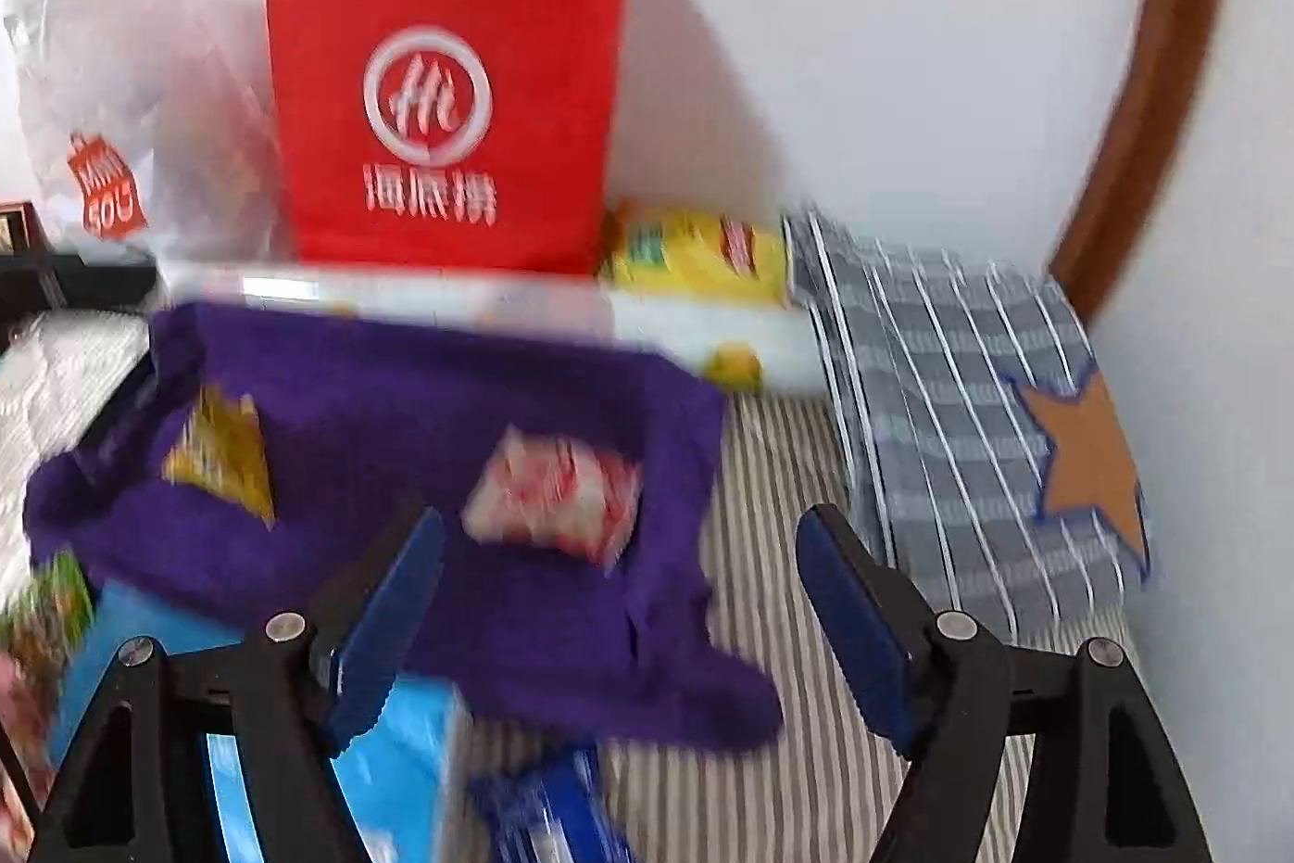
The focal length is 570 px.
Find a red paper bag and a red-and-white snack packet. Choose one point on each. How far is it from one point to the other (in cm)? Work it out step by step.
Red paper bag: pixel (442, 54), depth ≈ 28.1 cm
Red-and-white snack packet: pixel (560, 493), depth ≈ 26.1 cm
Offset across the image ≈ 24.9 cm
Depth offset = 28.1 - 26.1 = 2.0 cm
Straight-line distance = sqrt(offset across the image^2 + depth offset^2) = sqrt(24.9^2 + 2.0^2) = 25.0 cm
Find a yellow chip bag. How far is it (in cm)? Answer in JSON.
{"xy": [215, 455], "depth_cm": 21.9}
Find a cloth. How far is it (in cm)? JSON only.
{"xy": [931, 347], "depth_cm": 35.2}
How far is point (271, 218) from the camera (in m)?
0.378
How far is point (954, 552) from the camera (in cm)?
24.5
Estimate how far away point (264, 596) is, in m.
0.208
